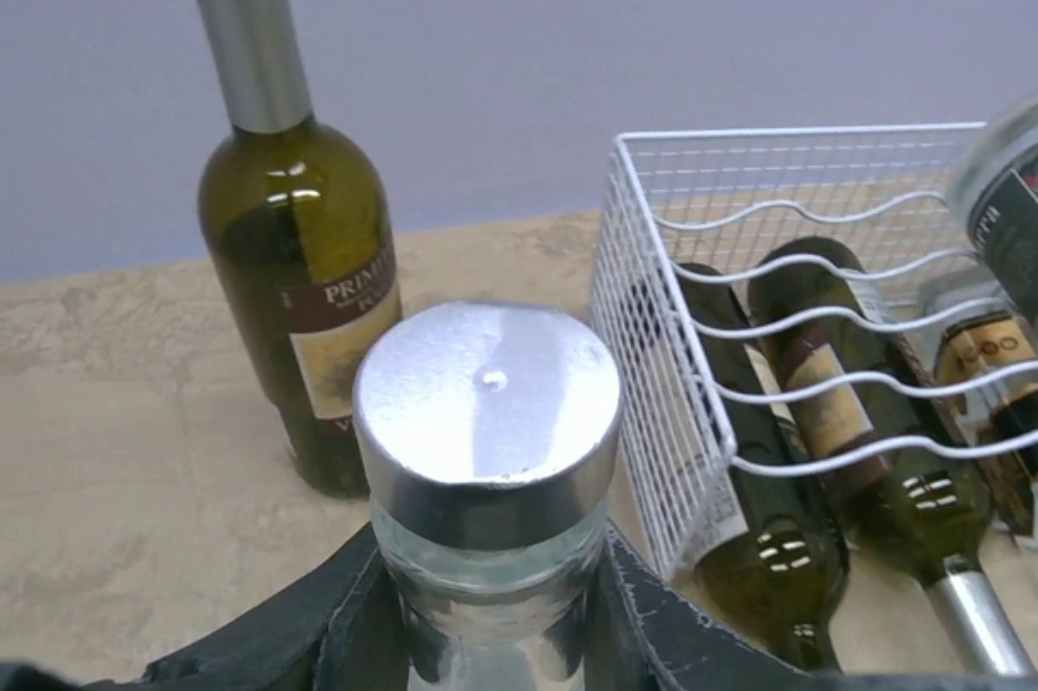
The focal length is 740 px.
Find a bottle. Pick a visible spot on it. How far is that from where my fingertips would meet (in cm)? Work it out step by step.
Where the fingertips would meet: at (503, 525), depth ≈ 14.8 cm
Bottle: at (291, 190), depth ≈ 26.8 cm
Ahead = object depth - fingertip depth = 26.8 - 14.8 = 12.0 cm
Right of the fingertips ≈ -8.3 cm
Down from the fingertips ≈ -10.2 cm
Distance = √(ahead² + right² + down²) = √(12.0² + (-8.3)² + (-10.2)²) = 17.8 cm
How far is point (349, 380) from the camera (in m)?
0.34
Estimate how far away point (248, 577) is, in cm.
39.1
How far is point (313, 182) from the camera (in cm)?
27.0
